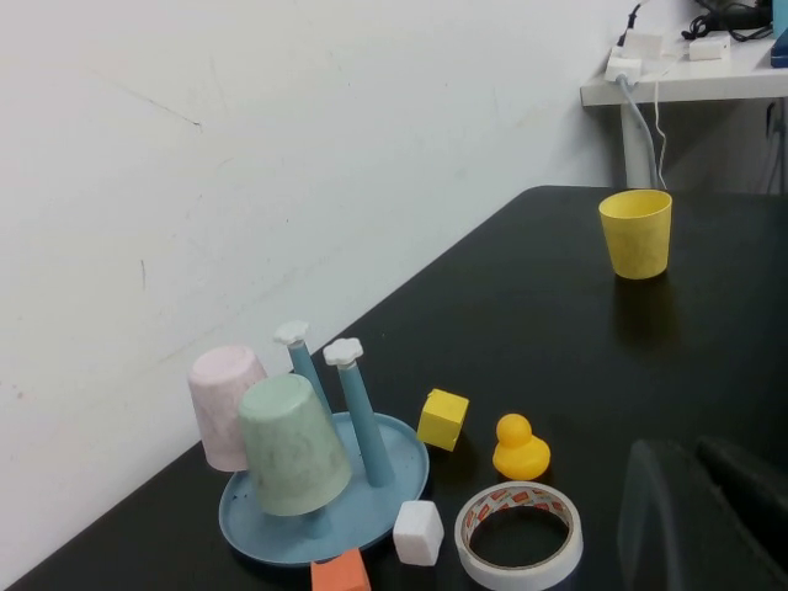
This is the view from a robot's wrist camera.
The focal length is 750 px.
required jaw opening for the yellow cup near column 635, row 216: 6.9 centimeters
the yellow cup near column 635, row 216 tip-to-tip length: 10.8 centimeters
camera depth of the yellow cup near column 635, row 216: 89.9 centimeters
